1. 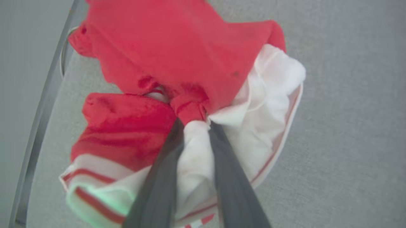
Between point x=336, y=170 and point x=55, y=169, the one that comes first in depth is point x=336, y=170.
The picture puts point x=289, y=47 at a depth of 6.4 in.
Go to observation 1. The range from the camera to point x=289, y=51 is 6.4 in.
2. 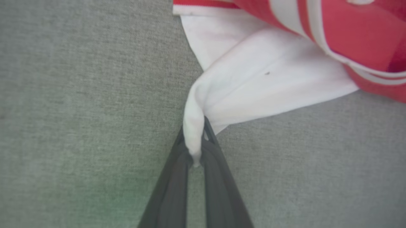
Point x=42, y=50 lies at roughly 3.3 in from the camera.
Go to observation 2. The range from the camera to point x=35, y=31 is 3.2 in.
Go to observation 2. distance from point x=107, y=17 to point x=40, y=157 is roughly 3.5 in
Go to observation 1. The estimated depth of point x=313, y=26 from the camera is 6.6 in.
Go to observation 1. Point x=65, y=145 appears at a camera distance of 6.9 in.
